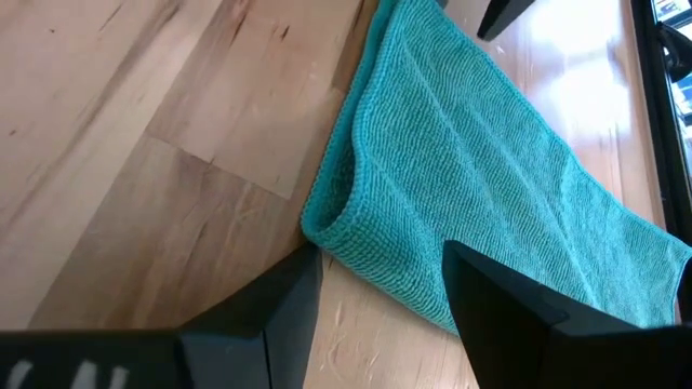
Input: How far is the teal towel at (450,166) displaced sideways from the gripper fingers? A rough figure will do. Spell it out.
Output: Three centimetres to the right.
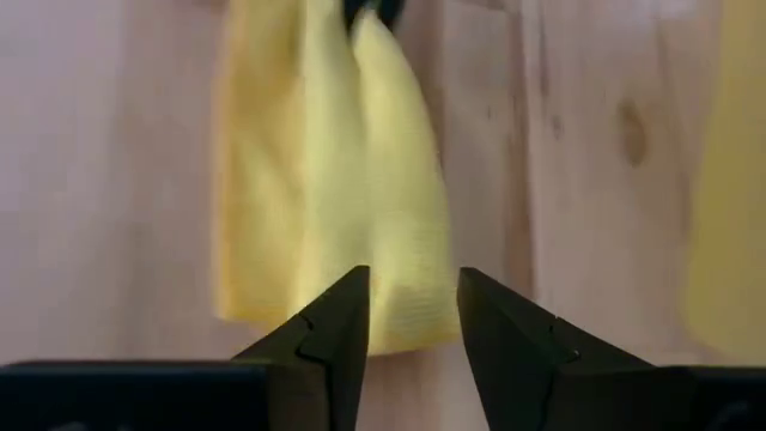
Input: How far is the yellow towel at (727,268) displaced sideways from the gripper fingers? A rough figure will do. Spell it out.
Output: Seventeen centimetres to the right.
